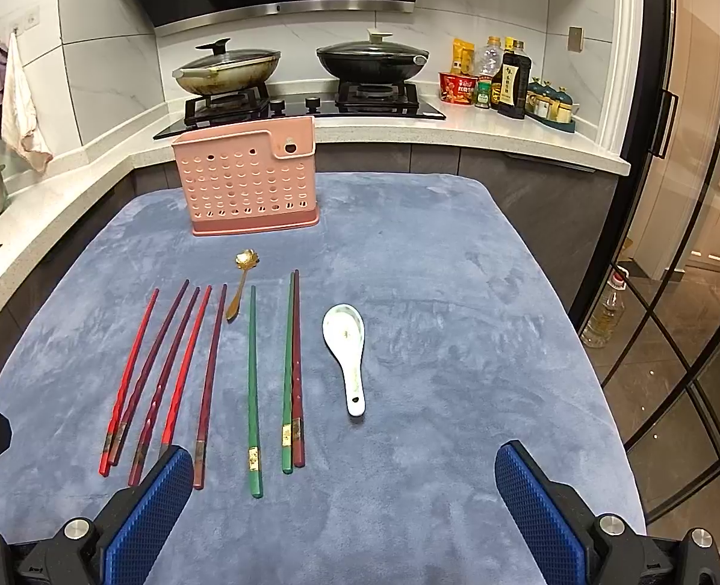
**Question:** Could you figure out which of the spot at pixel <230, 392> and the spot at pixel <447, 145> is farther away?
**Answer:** the spot at pixel <447, 145>

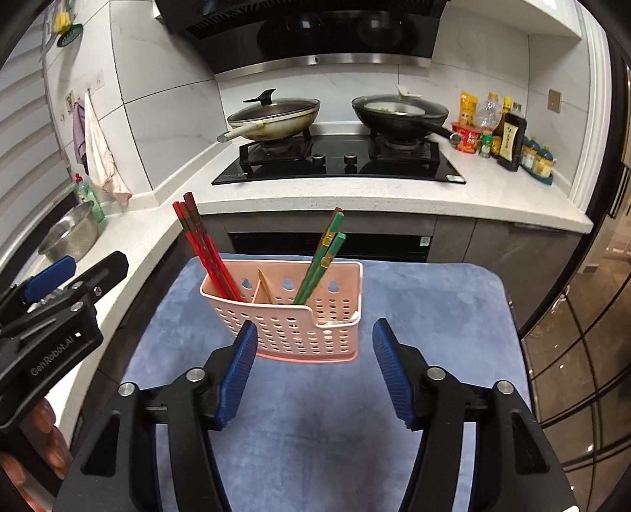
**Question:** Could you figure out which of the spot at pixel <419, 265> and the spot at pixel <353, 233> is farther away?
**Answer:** the spot at pixel <353, 233>

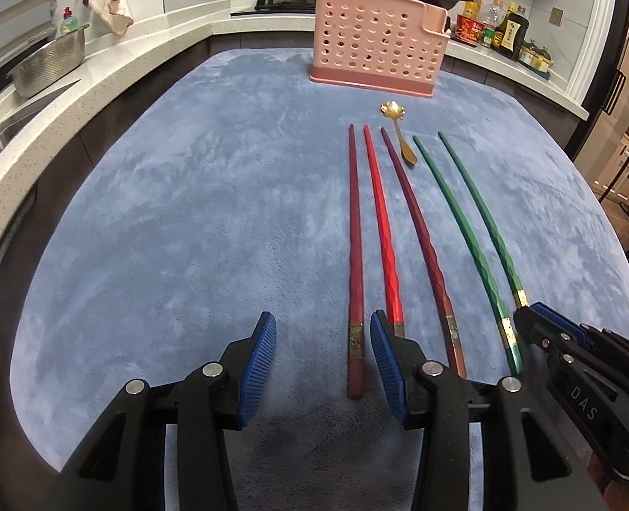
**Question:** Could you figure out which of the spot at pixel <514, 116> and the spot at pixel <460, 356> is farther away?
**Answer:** the spot at pixel <514, 116>

